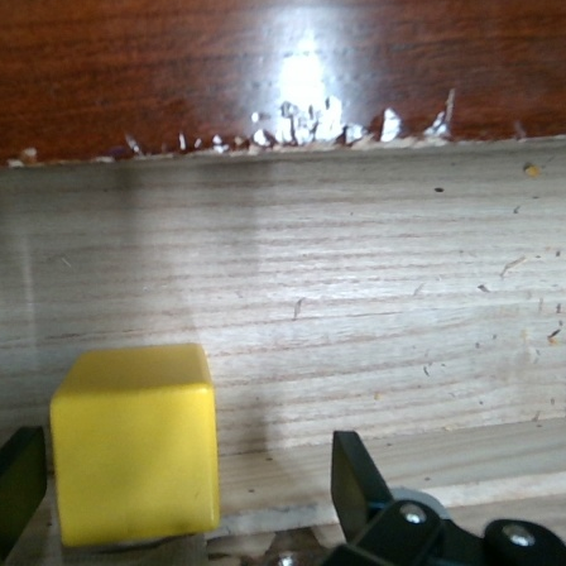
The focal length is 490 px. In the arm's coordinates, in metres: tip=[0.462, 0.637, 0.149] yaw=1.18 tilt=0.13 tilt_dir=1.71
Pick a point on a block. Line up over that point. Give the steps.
Block: at (134, 423)
Going straight down, the gripper lands at: (193, 442)
Gap right in the image ~ -0.018 m
Gap up in the image ~ 0.012 m
Image right, in the arm's axes = (cos(yaw), sin(yaw)) = (cos(1.18), sin(1.18)) = (0.381, 0.925)
Image up, in the arm's axes = (-sin(yaw), cos(yaw)) = (-0.925, 0.381)
Move = gap right * image right + gap up * image up = -0.018 * (0.381, 0.925) + 0.012 * (-0.925, 0.381) = (-0.018, -0.012) m
Target = tip + move = (0.462, 0.637) + (-0.018, -0.012) = (0.444, 0.625) m
Length of the move = sqrt((-0.018)**2 + (-0.012)**2) = 0.022 m
Lined up already (within 0.02 m)? 0.022 >= 0.02, so no
